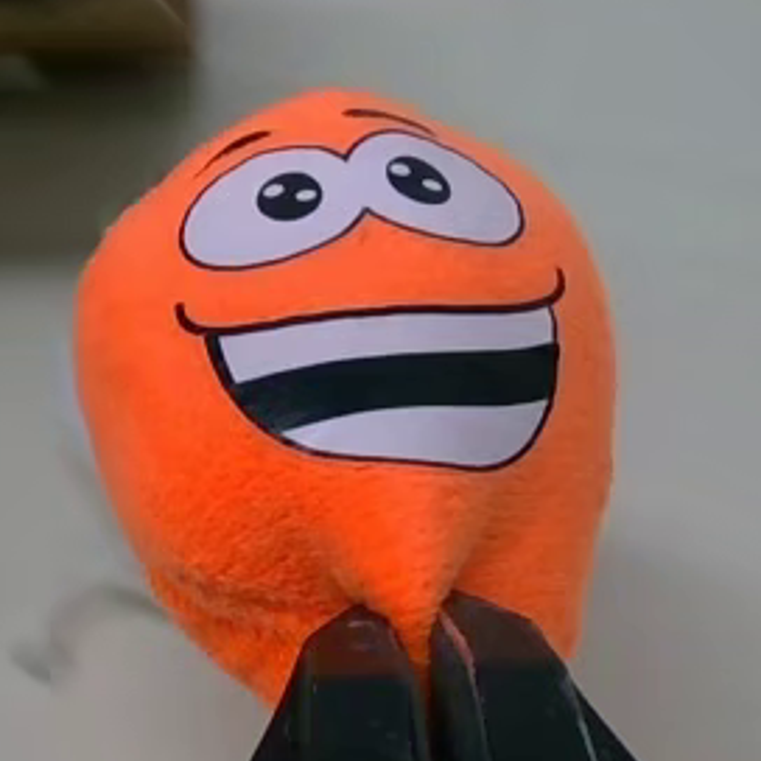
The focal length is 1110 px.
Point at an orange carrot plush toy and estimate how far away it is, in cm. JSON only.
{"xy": [348, 356], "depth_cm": 11.1}
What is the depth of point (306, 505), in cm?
10.5
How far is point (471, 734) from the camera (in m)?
0.073
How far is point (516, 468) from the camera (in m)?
0.111
